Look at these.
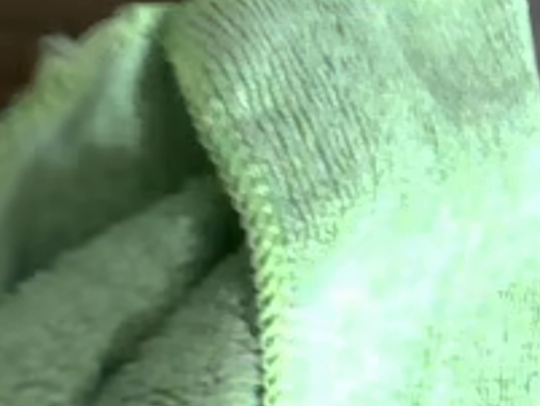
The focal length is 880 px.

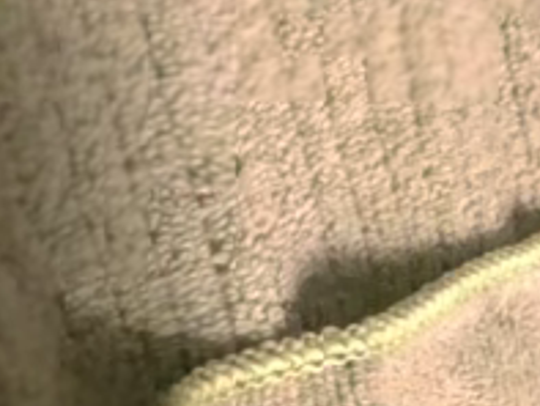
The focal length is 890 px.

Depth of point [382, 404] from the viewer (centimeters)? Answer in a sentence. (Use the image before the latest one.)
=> By my estimate, point [382, 404] is 16.3 cm from the camera.
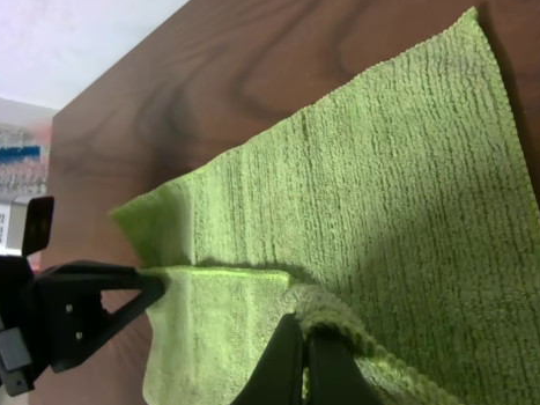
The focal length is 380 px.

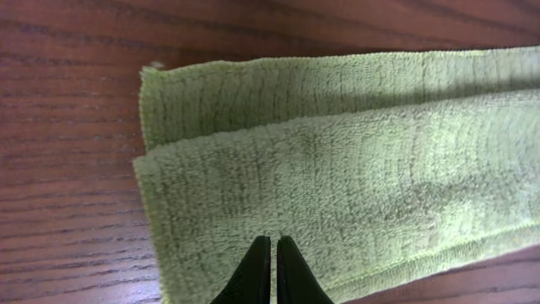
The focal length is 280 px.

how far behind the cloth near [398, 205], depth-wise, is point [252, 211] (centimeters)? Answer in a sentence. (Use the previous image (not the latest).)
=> From the camera, point [252, 211] is more distant than the cloth near [398, 205] by 8.1 cm.
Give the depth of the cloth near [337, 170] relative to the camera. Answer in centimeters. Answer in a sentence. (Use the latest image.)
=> The distance from the camera to the cloth near [337, 170] is 13.4 cm.
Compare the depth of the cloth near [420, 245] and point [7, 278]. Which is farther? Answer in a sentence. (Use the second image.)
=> Between point [7, 278] and the cloth near [420, 245], the one that lies farther from the camera is the cloth near [420, 245].
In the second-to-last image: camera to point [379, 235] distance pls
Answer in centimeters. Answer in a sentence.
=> Relative to the camera, point [379, 235] sits at a depth of 16.5 cm.
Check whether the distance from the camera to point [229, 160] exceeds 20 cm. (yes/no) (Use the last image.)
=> no
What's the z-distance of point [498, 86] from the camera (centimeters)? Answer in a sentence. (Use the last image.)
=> The estimated depth of point [498, 86] from the camera is 16.5 cm.
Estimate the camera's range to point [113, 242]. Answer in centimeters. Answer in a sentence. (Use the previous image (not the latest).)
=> In camera coordinates, point [113, 242] has a depth of 46.1 cm.
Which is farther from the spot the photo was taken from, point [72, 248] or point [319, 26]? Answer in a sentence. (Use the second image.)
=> From the camera's viewpoint, the farther of point [72, 248] and point [319, 26] is point [319, 26].
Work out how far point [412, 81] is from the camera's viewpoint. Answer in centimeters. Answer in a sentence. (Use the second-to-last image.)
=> From the lens, point [412, 81] is about 15.6 cm away.
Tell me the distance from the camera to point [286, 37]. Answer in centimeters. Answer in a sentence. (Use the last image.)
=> The estimated depth of point [286, 37] from the camera is 13.9 cm.
